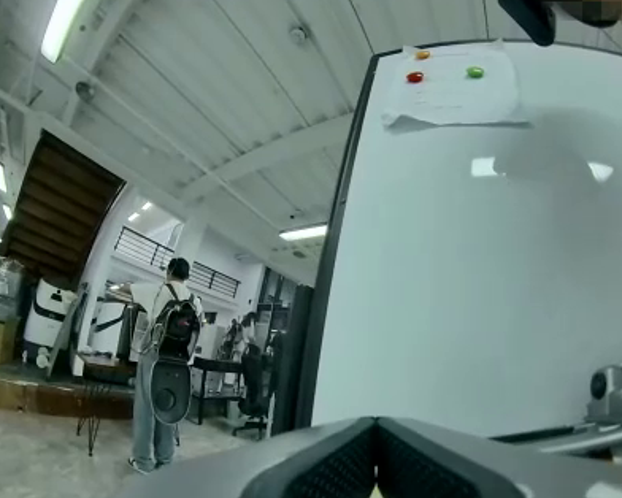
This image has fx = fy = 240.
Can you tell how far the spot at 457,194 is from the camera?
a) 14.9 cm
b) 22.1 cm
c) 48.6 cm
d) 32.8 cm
b
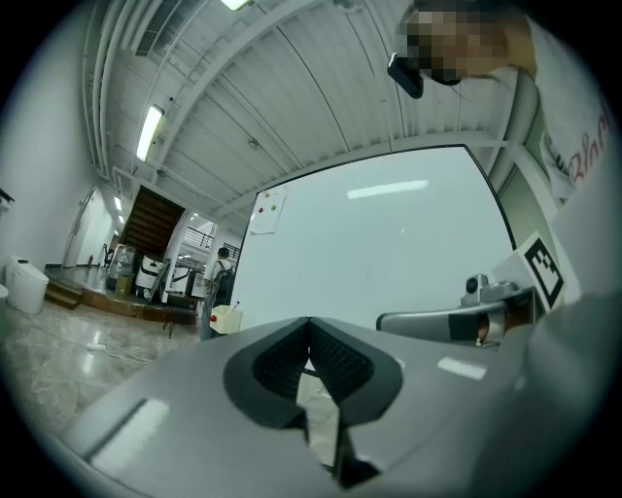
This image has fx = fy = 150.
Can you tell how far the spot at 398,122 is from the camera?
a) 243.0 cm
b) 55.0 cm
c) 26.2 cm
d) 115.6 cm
d
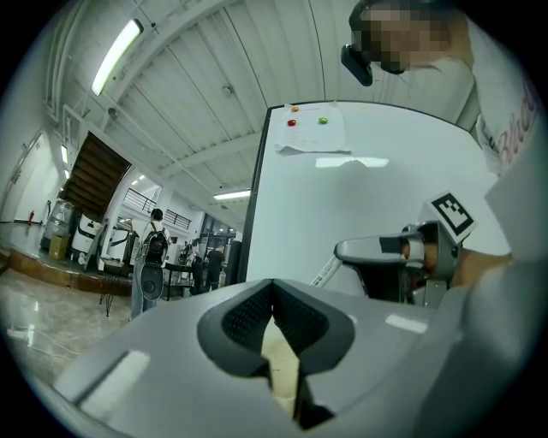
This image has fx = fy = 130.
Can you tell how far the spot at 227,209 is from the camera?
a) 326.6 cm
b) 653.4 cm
a
